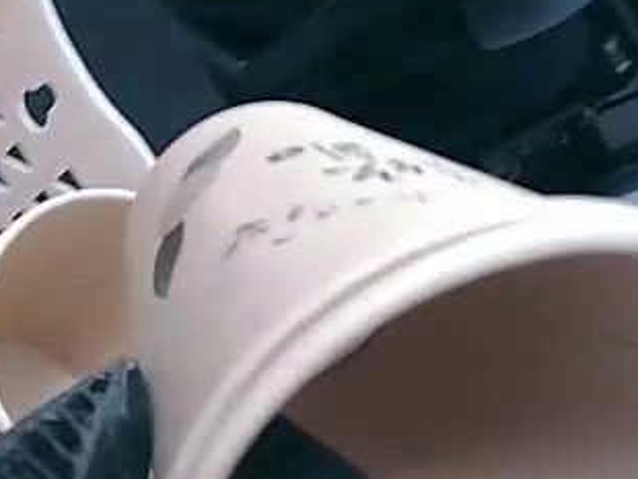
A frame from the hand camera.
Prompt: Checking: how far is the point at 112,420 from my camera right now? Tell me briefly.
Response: 0.115 m, roughly.

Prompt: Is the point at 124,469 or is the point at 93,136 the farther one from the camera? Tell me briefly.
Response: Probably the point at 93,136.

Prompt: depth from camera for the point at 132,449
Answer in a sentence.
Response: I'd estimate 0.119 m.

